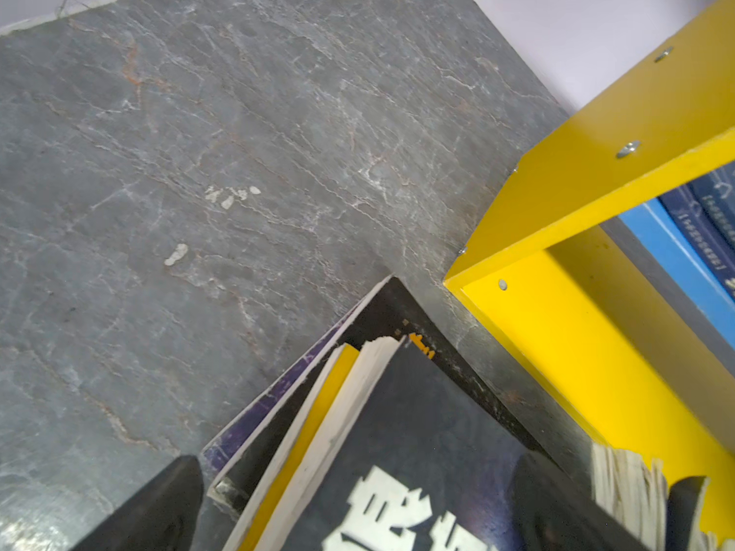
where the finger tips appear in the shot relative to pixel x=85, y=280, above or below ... Below.
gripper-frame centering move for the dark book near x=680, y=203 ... 6.2 inches to the right; 2.0 inches up.
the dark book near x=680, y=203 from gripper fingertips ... 7.4 inches.
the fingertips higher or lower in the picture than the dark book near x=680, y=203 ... Lower.
